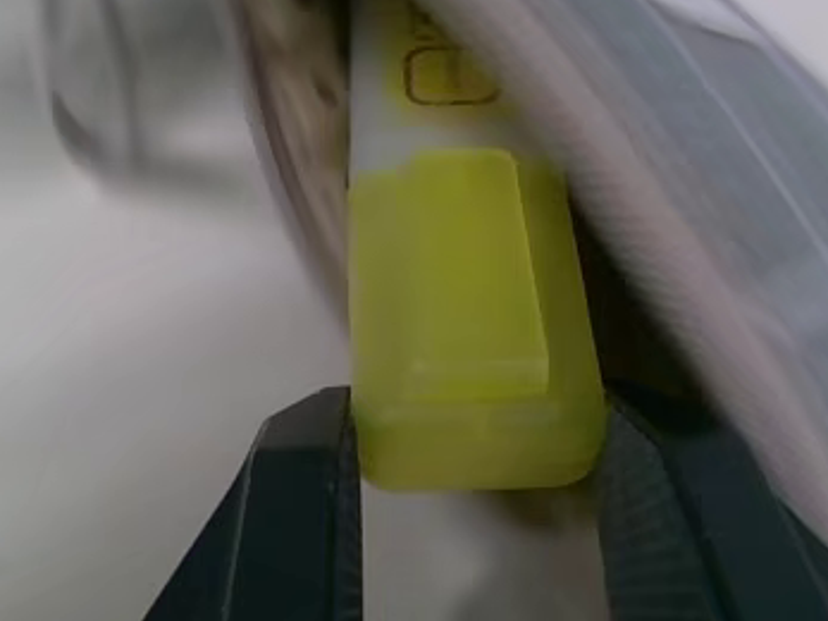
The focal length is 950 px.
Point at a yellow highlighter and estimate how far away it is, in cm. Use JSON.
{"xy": [478, 385], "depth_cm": 8.7}
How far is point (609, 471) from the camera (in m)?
0.088
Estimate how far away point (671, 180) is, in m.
0.091
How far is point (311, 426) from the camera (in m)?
0.085
